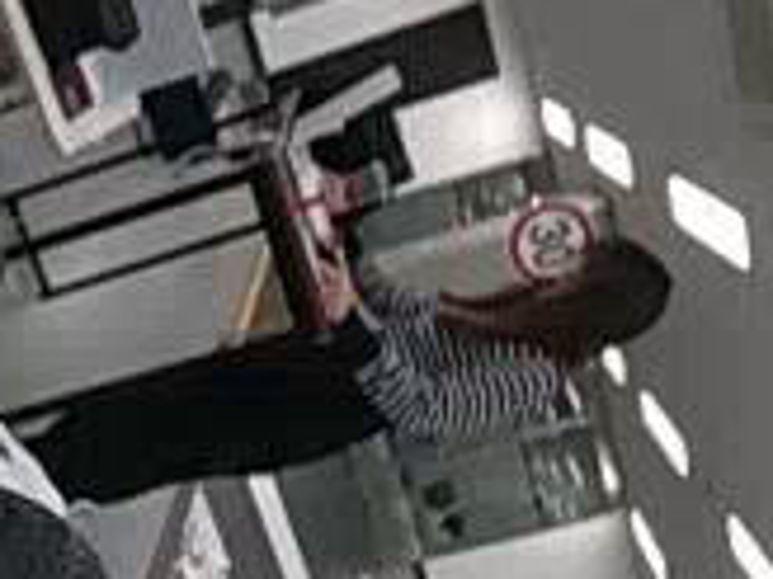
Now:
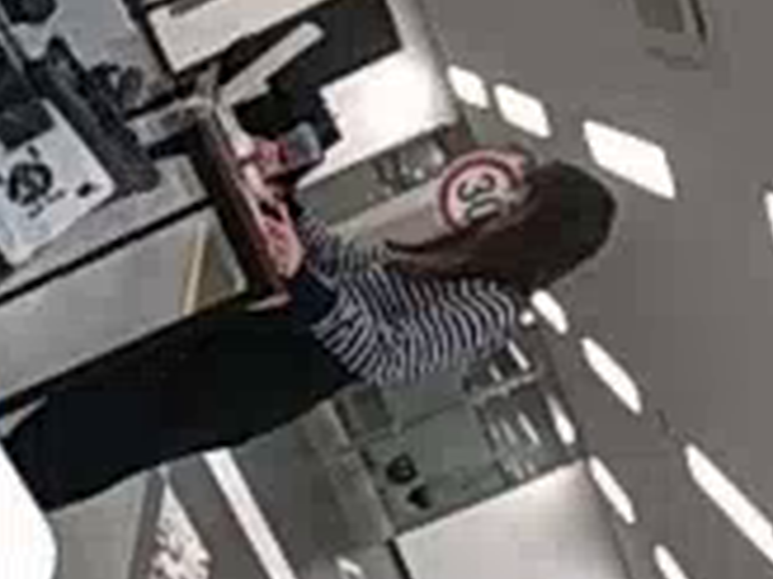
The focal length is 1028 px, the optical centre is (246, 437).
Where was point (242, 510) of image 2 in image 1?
[271, 522]
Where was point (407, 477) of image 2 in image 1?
[444, 502]
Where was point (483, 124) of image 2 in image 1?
[567, 165]
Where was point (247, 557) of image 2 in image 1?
[269, 568]
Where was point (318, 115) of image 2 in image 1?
[393, 152]
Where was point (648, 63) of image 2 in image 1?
[741, 130]
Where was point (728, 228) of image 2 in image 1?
out of view
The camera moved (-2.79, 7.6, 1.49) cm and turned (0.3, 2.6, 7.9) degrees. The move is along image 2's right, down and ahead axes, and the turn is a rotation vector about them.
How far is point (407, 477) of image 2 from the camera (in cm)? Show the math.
Match in image 1: (444, 502)
Lens distortion: small
With the camera's turn undone = (444, 502) rotated by (-0.3, -2.6, -7.9) degrees = (404, 482)
Disparity in y = 482 - 477 = 5 px, too small to triangulate
Depth ~ 686.3 cm
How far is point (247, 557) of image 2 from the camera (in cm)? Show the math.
Match in image 1: (269, 568)
Lens distortion: small
With the camera's turn undone = (269, 568) rotated by (-0.3, -2.6, -7.9) degrees = (241, 572)
Disparity in y = 572 - 557 = 15 px
Pixels from centre = 572 - 437 = 135 px
Depth = (focal length * move down - pixels from centre * move ahead) / disparity = (1028 * 7.6 - 135 * 1.49) / 15 = (7812.8 - 201.15) / 15 = 7611.65 / 15 = 507.4 cm
